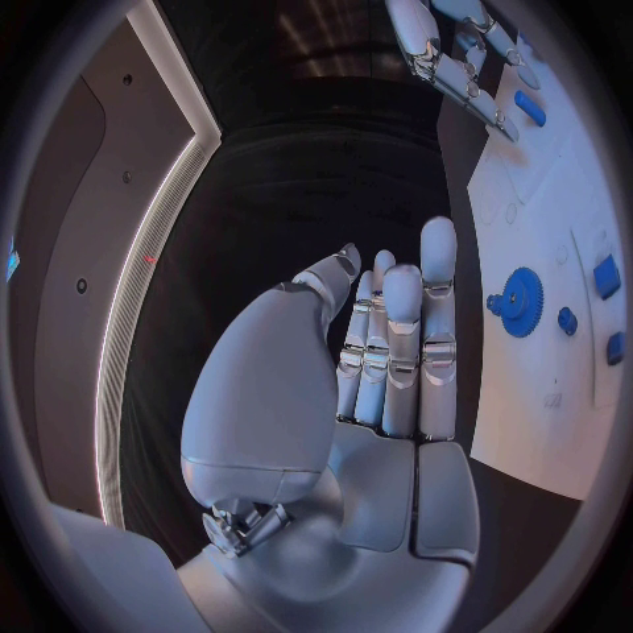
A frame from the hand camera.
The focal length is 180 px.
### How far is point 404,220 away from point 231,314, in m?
0.76 meters

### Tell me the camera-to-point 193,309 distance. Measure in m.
0.75 meters

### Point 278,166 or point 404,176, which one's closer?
Point 404,176

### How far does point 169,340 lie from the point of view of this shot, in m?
0.73 meters

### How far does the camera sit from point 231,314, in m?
0.69 meters

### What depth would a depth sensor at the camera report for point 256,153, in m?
0.97 meters

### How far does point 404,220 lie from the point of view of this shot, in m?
0.62 meters

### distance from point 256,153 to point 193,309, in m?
0.90 meters

